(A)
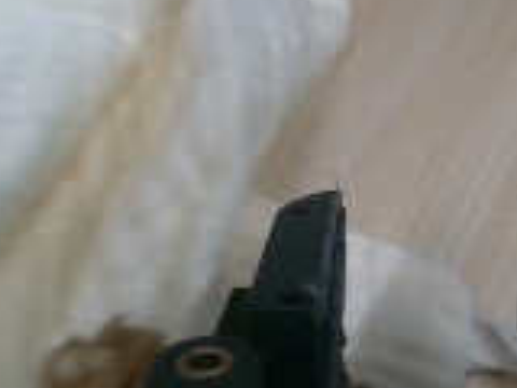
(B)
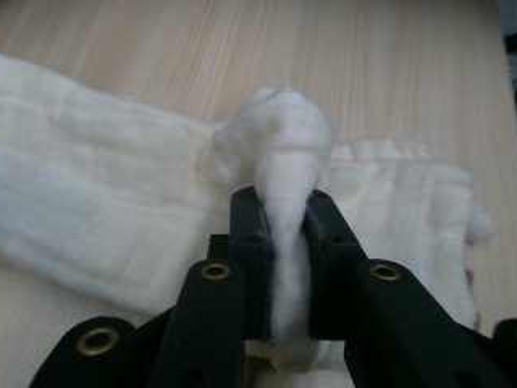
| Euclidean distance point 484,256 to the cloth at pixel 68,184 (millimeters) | 144 |
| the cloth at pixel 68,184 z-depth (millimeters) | 97 |
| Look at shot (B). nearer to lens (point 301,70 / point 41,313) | point 41,313 |
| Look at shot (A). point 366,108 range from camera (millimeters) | 161 |
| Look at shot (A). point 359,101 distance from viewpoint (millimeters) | 162 |
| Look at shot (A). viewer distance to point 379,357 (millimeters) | 128 |
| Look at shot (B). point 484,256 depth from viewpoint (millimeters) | 133 |
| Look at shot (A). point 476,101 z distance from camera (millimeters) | 163 |
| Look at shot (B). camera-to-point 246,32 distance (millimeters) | 161 |
